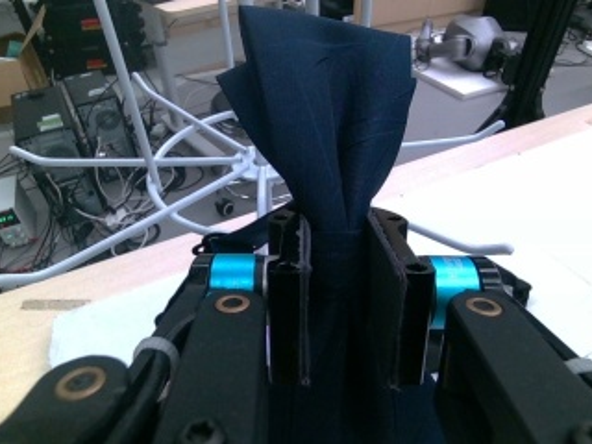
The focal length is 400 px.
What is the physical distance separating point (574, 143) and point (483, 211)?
23.5cm

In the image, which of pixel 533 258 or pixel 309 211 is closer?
pixel 309 211

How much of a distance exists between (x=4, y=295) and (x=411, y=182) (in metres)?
0.487

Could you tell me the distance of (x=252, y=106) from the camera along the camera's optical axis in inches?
3.16

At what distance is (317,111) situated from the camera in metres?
0.079

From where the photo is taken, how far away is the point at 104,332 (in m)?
0.352

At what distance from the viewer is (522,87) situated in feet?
4.567

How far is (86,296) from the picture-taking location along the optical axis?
0.403 meters

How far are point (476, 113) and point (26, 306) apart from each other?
2117 mm

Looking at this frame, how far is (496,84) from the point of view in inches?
85.93

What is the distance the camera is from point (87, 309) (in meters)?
0.370

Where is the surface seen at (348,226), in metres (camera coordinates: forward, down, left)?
(0.084, 0.001, -0.011)

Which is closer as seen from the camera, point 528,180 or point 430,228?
point 430,228

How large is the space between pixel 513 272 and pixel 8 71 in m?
2.287

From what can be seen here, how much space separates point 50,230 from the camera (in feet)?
4.586

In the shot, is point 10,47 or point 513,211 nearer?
point 513,211

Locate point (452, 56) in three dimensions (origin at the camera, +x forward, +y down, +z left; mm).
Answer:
(2303, -956, -902)
